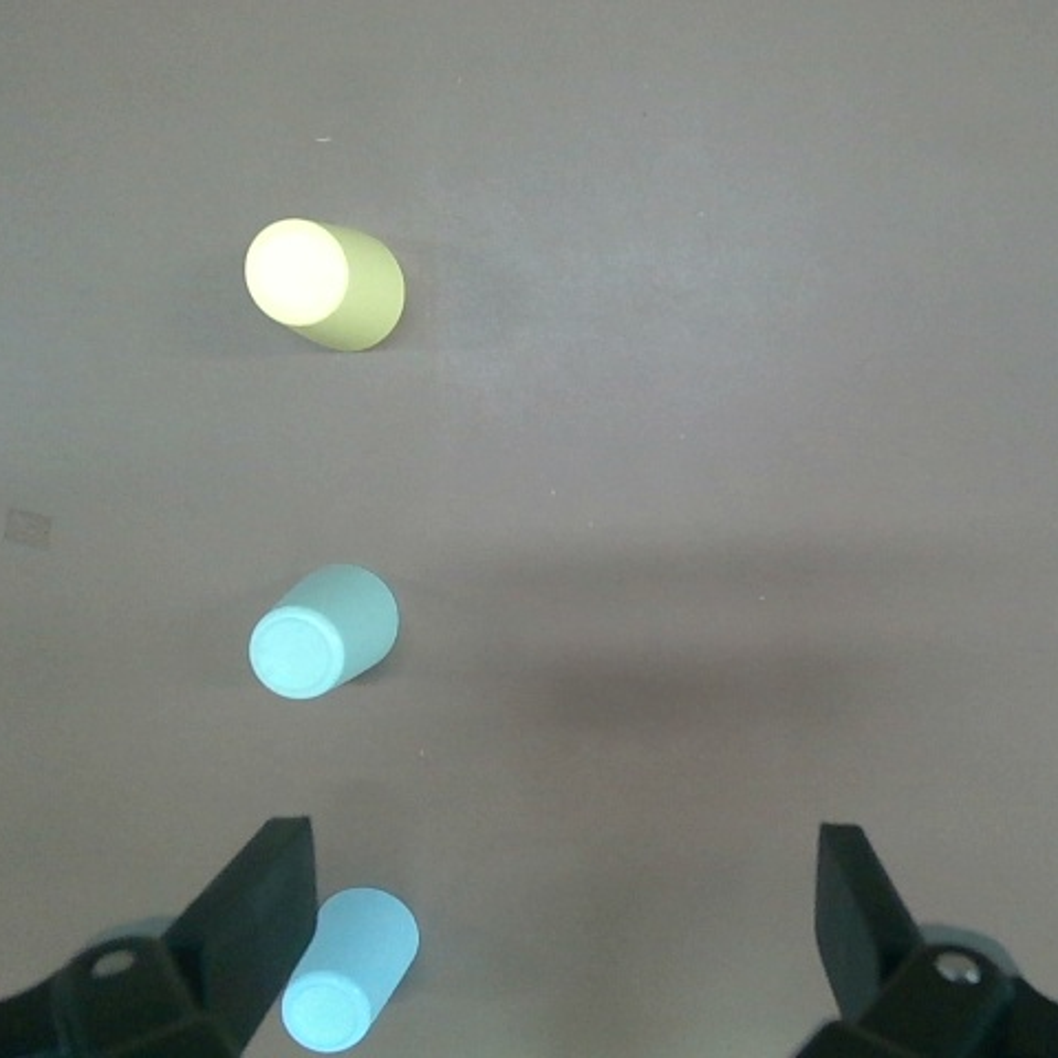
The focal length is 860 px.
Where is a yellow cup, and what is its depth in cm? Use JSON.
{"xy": [329, 281], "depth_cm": 45.4}
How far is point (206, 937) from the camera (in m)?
0.114
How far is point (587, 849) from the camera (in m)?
0.598
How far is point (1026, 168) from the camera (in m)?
0.526
